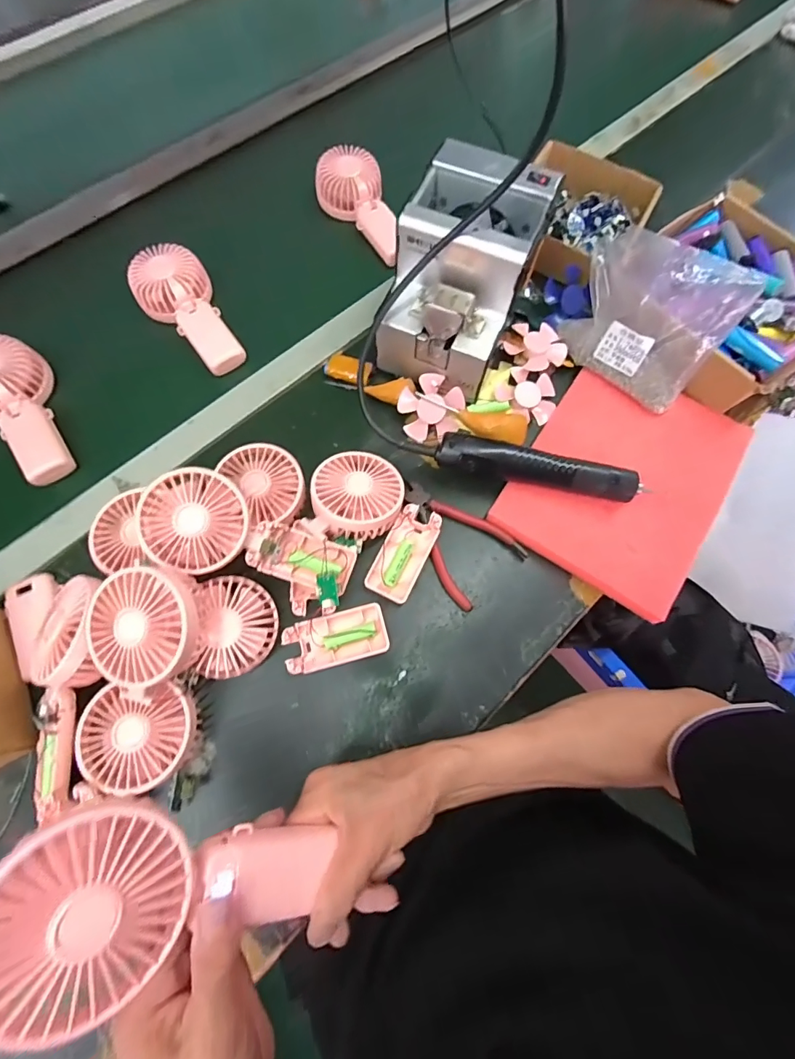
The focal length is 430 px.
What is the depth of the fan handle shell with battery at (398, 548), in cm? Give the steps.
Opposite edges: (433, 512), (388, 600)
Real size across the line of sight ≈ 10.0 cm
Size in pixels = √((433 − 388)² + (600 − 512)²) = 99 px
Distance = focal length × real size ÷ size in pixels = 430 × 10.0 ÷ 99 = 43.4 cm
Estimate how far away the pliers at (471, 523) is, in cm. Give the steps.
Opposite edges: (408, 482), (470, 611)
Real size across the line of sight ≈ 14.9 cm
Size in pixels = √((470 − 408)² + (611 − 482)²) = 143 px
Distance = focal length × real size ÷ size in pixels = 430 × 14.9 ÷ 143 = 44.8 cm
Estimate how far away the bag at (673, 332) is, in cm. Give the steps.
Opposite edges: (695, 247), (607, 382)
Real size across the line of sight ≈ 17.3 cm
Size in pixels = √((695 − 607)² + (382 − 247)²) = 161 px
Distance = focal length × real size ÷ size in pixels = 430 × 17.3 ÷ 161 = 46.2 cm
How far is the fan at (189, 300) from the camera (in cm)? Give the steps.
Opposite edges: (151, 246), (216, 376)
Real size across the line of sight ≈ 17.6 cm
Size in pixels = √((216 − 151)² + (376 − 246)²) = 145 px
Distance = focal length × real size ÷ size in pixels = 430 × 17.6 ÷ 145 = 52.2 cm
